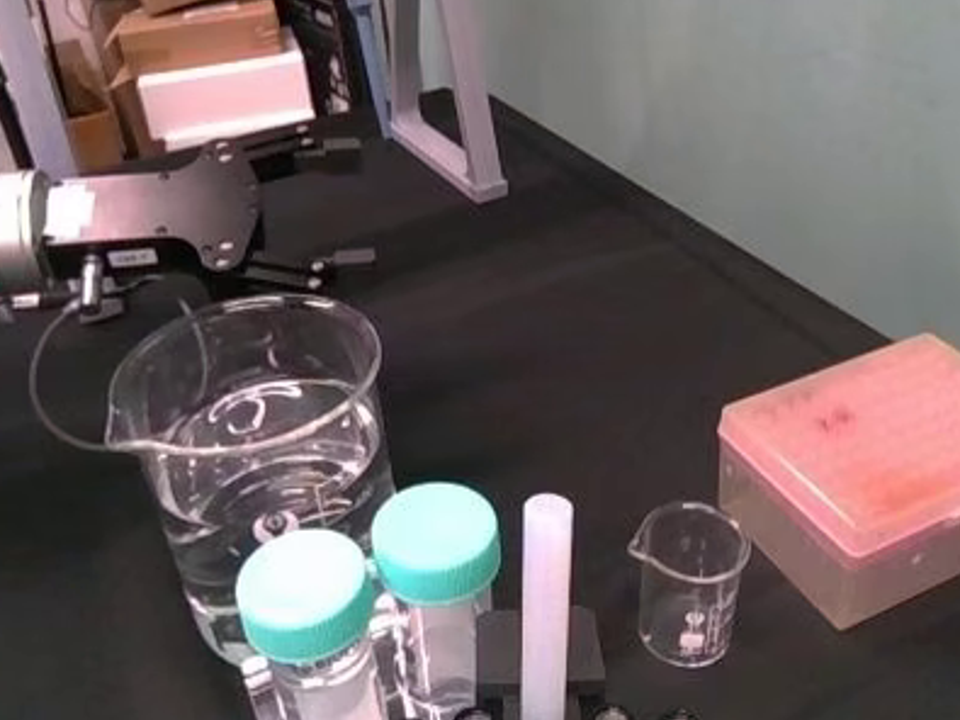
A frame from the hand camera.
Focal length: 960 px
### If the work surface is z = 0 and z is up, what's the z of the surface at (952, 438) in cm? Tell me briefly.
The surface at (952, 438) is 5.4 cm above the work surface.

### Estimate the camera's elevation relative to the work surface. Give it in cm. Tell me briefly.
The camera is 30.7 cm above the work surface.

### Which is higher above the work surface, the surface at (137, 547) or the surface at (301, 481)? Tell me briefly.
Of the surface at (137, 547) and the surface at (301, 481), the surface at (301, 481) is higher.

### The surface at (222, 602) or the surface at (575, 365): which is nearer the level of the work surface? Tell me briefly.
Of the surface at (222, 602) and the surface at (575, 365), the surface at (575, 365) is lower.

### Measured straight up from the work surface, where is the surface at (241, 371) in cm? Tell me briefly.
Relative to the work surface, the height of the surface at (241, 371) is 9.2 cm.

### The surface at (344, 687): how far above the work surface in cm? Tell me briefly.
Measured up from the work surface, the surface at (344, 687) is at 9.3 cm.

